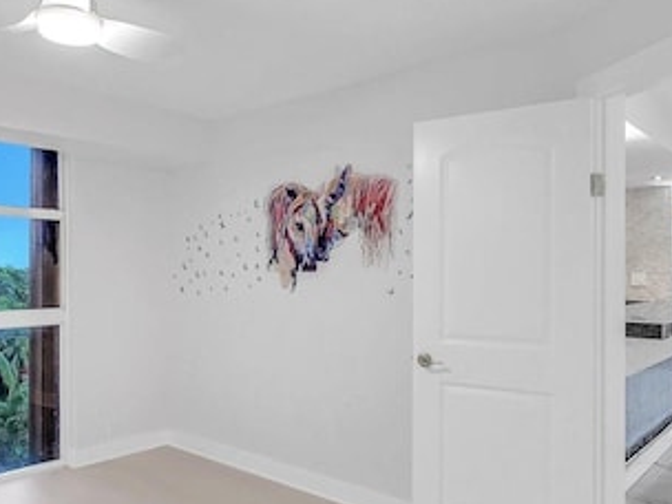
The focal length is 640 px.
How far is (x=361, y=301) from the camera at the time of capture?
3.71 meters

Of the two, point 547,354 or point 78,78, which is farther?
point 78,78

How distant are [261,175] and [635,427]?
9.96 feet

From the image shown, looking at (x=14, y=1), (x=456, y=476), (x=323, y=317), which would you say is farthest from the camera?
(x=323, y=317)

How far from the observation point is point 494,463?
9.49 feet

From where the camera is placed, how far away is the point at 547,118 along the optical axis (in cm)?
281

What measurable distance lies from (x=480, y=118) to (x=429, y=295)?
0.84 meters

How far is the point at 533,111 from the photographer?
2841 millimetres

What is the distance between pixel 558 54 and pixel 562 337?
1261mm

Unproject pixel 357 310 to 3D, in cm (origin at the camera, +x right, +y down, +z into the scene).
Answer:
(10, 34, 373)

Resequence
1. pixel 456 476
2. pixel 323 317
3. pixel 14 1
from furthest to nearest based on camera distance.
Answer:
1. pixel 323 317
2. pixel 456 476
3. pixel 14 1

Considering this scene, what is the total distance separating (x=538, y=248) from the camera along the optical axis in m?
2.82

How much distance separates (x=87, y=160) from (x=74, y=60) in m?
1.30

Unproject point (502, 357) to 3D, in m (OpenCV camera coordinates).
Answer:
(0.72, 0.46, 2.88)

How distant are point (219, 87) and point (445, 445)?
232 centimetres

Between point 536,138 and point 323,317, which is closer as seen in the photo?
point 536,138

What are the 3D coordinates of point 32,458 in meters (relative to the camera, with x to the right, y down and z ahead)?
(-2.08, 1.41, 4.12)

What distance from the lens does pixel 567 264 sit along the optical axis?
274cm

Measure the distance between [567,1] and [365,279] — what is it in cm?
171

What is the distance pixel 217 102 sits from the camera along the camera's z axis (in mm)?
4033

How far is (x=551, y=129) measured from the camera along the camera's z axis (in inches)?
110

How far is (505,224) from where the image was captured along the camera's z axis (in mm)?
2905
